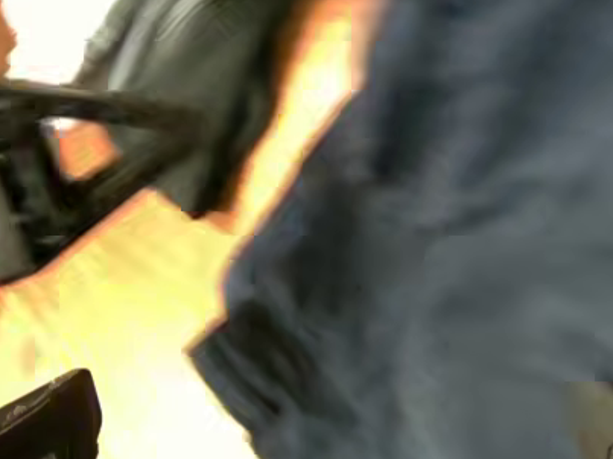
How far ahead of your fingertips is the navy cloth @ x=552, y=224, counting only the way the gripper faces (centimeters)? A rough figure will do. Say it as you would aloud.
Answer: Eleven centimetres.
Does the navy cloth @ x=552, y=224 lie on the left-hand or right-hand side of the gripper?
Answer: Right.
